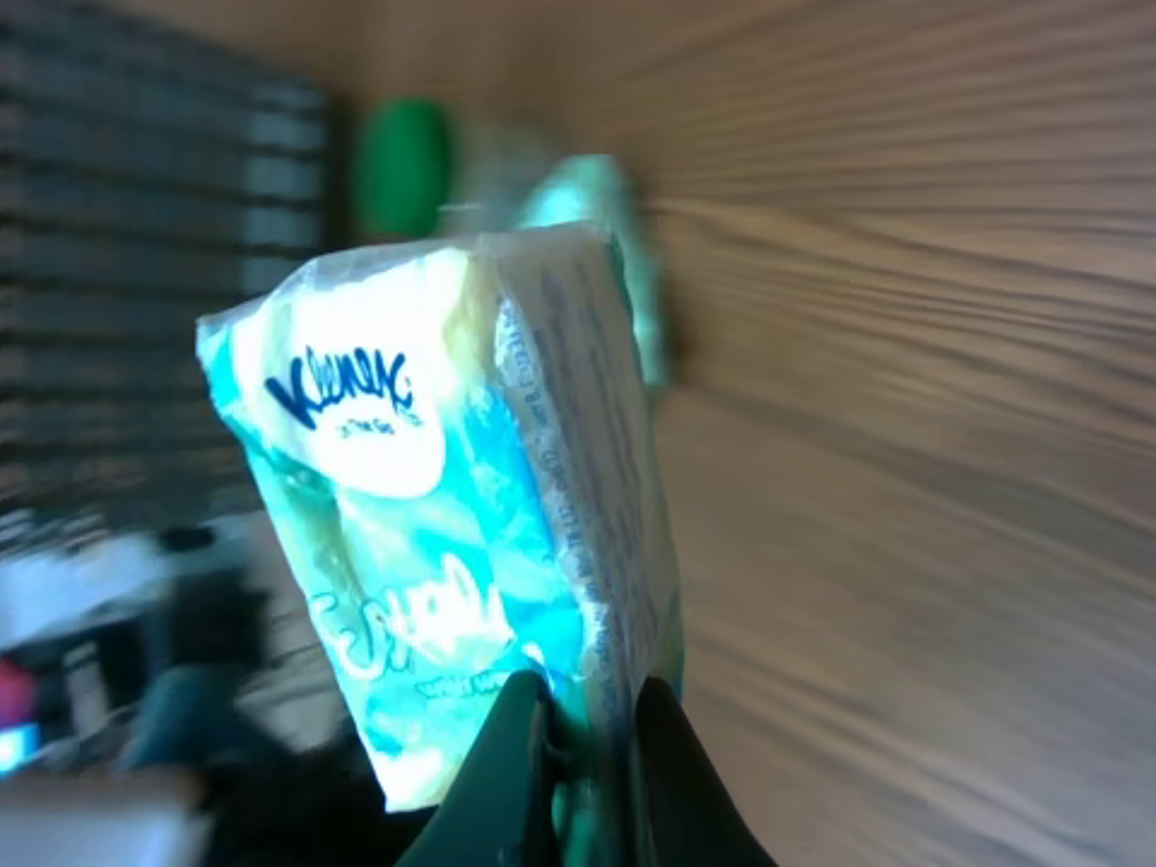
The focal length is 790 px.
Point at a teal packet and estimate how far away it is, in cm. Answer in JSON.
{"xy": [422, 376], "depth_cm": 8.3}
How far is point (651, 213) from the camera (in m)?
0.357
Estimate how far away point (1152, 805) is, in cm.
20.7
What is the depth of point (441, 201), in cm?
36.7
